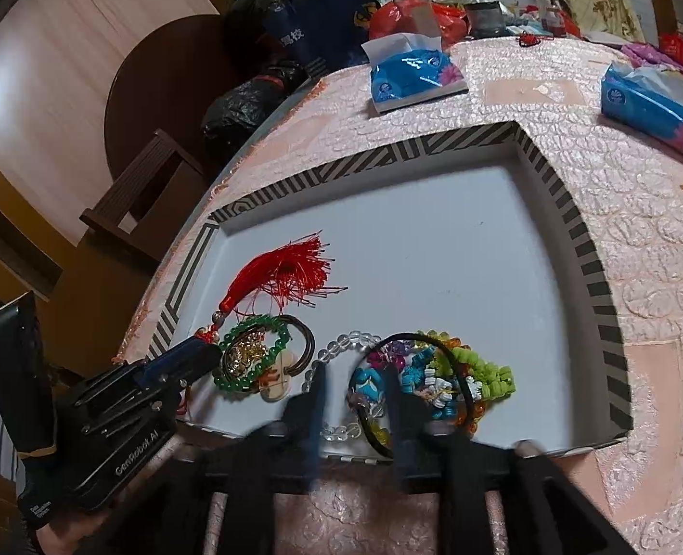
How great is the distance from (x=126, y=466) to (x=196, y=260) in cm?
23.8

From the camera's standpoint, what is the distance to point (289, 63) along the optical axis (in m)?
0.93

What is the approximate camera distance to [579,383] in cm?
10.2

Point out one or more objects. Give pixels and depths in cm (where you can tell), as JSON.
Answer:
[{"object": "red knot tassel", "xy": [284, 272], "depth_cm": 24.8}, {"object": "clear bead bracelet", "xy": [341, 345]}, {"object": "green bead bracelet", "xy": [250, 354]}, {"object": "striped-rim tray", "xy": [587, 263], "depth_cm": 10.9}]

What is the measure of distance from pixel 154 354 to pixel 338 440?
0.626 ft

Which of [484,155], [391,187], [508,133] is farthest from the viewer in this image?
[391,187]

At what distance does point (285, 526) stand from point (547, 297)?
200 mm

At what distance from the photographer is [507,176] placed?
0.650 ft

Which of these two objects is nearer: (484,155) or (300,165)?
(484,155)

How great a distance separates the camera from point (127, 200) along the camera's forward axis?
64.3 cm

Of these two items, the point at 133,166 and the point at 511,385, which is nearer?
the point at 511,385

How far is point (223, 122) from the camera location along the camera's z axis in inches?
27.80

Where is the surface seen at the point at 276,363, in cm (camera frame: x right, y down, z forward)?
(-4.4, 5.7, 19.0)

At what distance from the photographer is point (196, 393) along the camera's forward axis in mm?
214

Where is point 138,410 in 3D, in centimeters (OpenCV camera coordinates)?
(-10.5, 6.5, 11.4)

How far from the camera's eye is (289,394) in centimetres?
17.7

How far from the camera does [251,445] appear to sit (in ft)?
0.24

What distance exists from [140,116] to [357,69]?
75.6 centimetres
